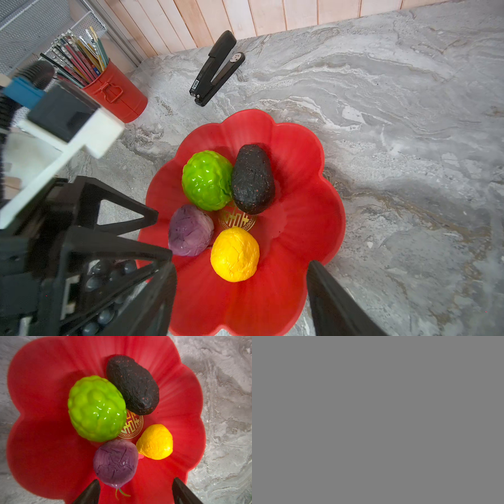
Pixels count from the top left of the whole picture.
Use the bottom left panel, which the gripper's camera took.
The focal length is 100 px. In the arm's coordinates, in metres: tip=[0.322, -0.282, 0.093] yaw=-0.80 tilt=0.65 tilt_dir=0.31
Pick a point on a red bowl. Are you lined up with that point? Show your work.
Red bowl: at (43, 397)
Spot straight below the gripper: (128, 475)
Error right in the image ≈ -0.093 m
Error up in the image ≈ 0.082 m
Image right, in the arm's axes = (cos(yaw), sin(yaw)) = (cos(-0.80), sin(-0.80)) = (0.697, -0.717)
Image up, in the arm's axes = (-sin(yaw), cos(yaw)) = (0.717, 0.697)
Move = error right · image right + error up · image up = -0.093 · (0.697, -0.717) + 0.082 · (0.717, 0.697) = (-0.006, 0.124) m
New position = tip + move = (0.322, -0.282) + (-0.006, 0.124) = (0.316, -0.158) m
Distance to move = √((-0.006)² + 0.124²) = 0.124 m
Lined up (within 0.02 m)? 0.124 ≥ 0.02, so no
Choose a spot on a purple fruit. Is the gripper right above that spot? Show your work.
Purple fruit: at (116, 463)
Spot straight below the gripper: (128, 475)
Error right in the image ≈ -0.014 m
Error up in the image ≈ 0.014 m
Image right, in the arm's axes = (cos(yaw), sin(yaw)) = (cos(-0.80), sin(-0.80)) = (0.697, -0.717)
Image up, in the arm's axes = (-sin(yaw), cos(yaw)) = (0.717, 0.697)
Move = error right · image right + error up · image up = -0.014 · (0.697, -0.717) + 0.014 · (0.717, 0.697) = (0.000, 0.020) m
New position = tip + move = (0.322, -0.282) + (0.000, 0.020) = (0.322, -0.262) m
Distance to move = √(0.000² + 0.020²) = 0.02000 m
Lined up (within 0.02 m)? 0.02000 ≥ 0.02, so no
